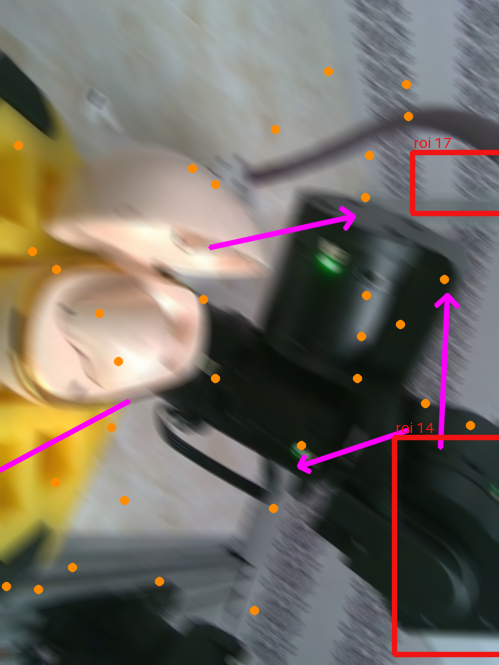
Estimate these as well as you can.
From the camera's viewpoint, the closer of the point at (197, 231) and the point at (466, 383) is the point at (197, 231).
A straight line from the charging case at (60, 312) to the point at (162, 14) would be 37.8 cm long.
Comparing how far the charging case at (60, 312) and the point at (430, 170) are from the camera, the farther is the point at (430, 170).
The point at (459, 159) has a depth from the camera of 70.3 cm.
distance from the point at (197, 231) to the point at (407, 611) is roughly 15.7 cm
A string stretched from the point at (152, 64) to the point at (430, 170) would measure 59.3 cm.
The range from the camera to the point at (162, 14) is 32.8 cm.
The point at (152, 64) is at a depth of 33.0 cm.
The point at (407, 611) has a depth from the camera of 14.8 cm.
